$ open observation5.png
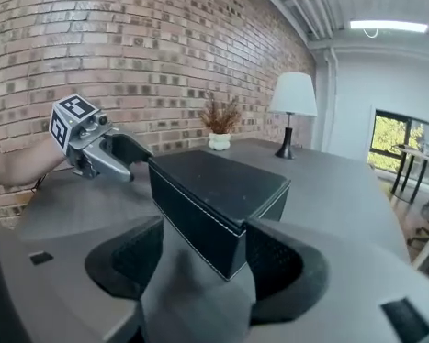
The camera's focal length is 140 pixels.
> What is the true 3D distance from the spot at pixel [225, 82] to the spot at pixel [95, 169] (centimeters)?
94.0 cm.
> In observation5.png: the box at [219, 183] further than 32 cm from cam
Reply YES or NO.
NO.
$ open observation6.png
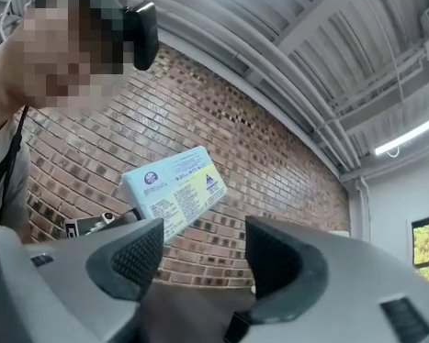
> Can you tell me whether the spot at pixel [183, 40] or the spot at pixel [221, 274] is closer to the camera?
The spot at pixel [221, 274].
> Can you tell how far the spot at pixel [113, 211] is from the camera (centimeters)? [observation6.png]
53.8 cm.
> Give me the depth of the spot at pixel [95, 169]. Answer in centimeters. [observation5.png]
18.4 cm.
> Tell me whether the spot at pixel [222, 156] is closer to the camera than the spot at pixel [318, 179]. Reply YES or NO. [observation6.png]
YES.
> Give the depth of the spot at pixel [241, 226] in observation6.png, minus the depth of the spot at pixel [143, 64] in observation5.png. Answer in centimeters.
41.4 cm.
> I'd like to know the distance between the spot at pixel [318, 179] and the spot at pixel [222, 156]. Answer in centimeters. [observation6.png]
168.6 cm.
